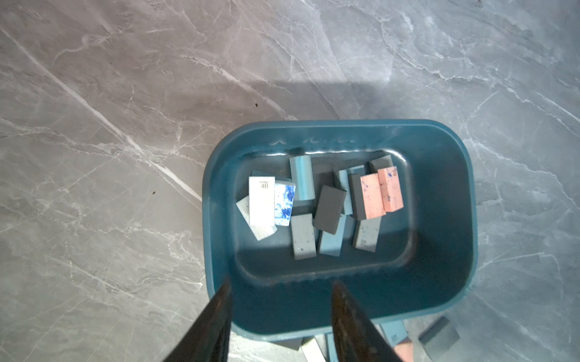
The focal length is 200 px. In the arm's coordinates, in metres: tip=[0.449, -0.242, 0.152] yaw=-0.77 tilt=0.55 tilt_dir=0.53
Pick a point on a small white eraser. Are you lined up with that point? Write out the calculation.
Small white eraser: at (260, 185)
Going straight down, the gripper lands at: (266, 237)
Offset right in the picture ~ -0.006 m
Offset up in the picture ~ 0.049 m
Picture right, in the arm's axes = (cos(yaw), sin(yaw)) = (cos(-0.77), sin(-0.77)) = (0.718, -0.696)
Picture up, in the arm's axes = (-sin(yaw), cos(yaw)) = (0.696, 0.718)
Move = offset right * picture right + offset up * picture up = -0.006 * (0.718, -0.696) + 0.049 * (0.696, 0.718) = (0.030, 0.039) m
New position = tip + move = (0.449, -0.242) + (0.030, 0.039) = (0.479, -0.203) m
Distance to move = sqrt(0.030**2 + 0.039**2) = 0.049 m
Lined up (within 0.02 m)? 0.049 >= 0.02, so no
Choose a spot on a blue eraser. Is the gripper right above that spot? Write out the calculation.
Blue eraser: at (301, 163)
Going straight down, the gripper lands at: (266, 237)
Offset right in the picture ~ 0.036 m
Offset up in the picture ~ 0.070 m
Picture right, in the arm's axes = (cos(yaw), sin(yaw)) = (cos(-0.77), sin(-0.77)) = (0.718, -0.696)
Picture up, in the arm's axes = (-sin(yaw), cos(yaw)) = (0.696, 0.718)
Move = offset right * picture right + offset up * picture up = 0.036 * (0.718, -0.696) + 0.070 * (0.696, 0.718) = (0.075, 0.025) m
New position = tip + move = (0.449, -0.242) + (0.075, 0.025) = (0.524, -0.217) m
Distance to move = sqrt(0.075**2 + 0.025**2) = 0.079 m
Lined up (within 0.02 m)? 0.079 >= 0.02, so no
